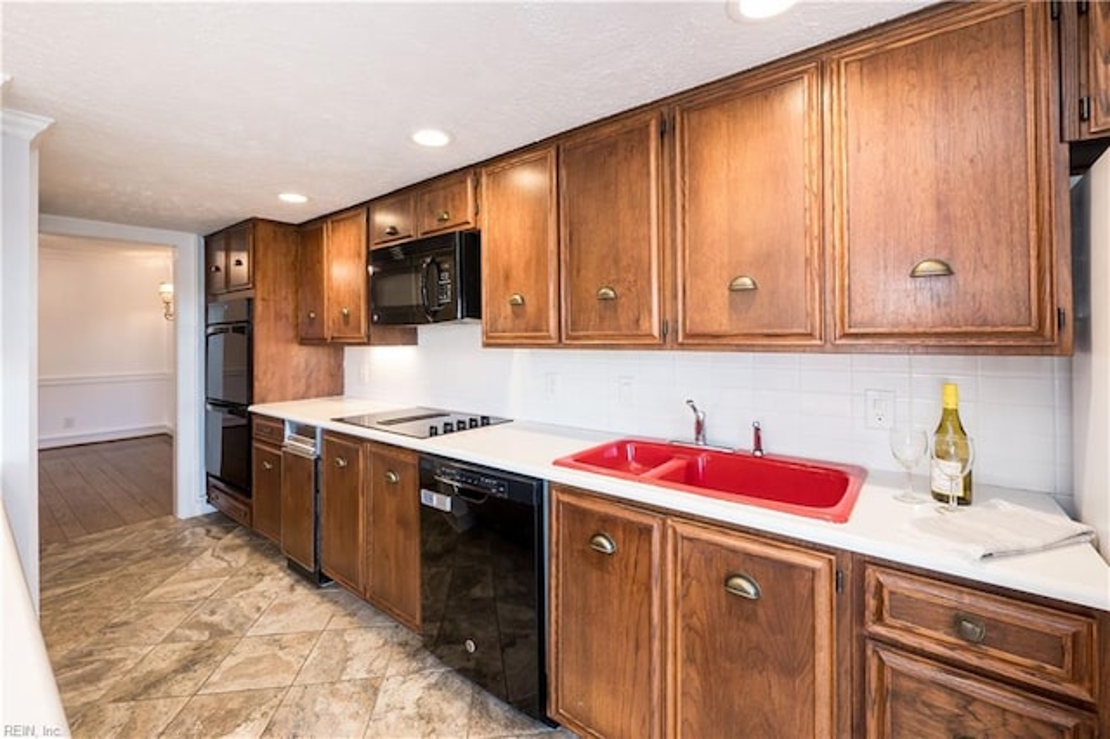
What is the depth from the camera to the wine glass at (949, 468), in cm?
132.8
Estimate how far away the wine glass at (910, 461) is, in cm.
137.5
